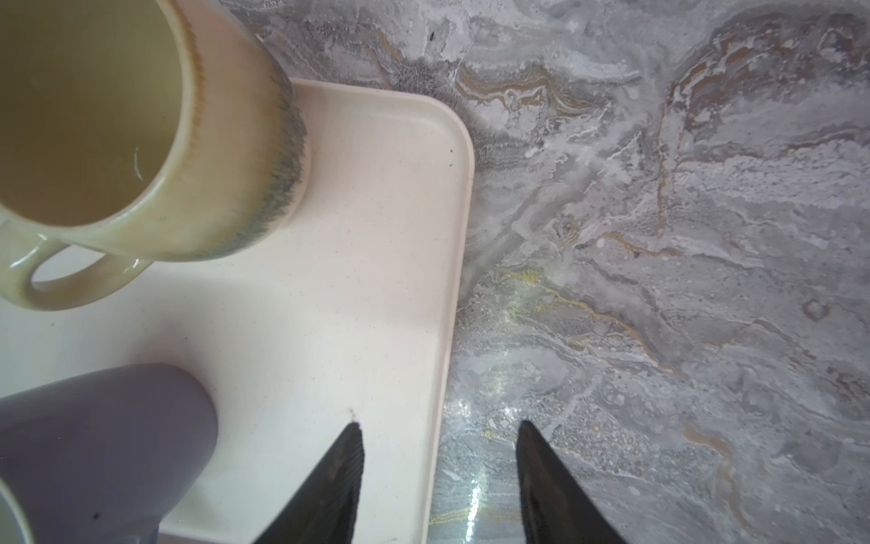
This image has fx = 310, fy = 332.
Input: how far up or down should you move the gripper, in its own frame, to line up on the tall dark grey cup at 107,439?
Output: Go 34 mm down.
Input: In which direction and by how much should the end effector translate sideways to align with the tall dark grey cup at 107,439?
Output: About 140 mm to the left, I think.
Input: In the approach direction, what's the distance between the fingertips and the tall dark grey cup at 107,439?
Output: Around 25 mm forward.
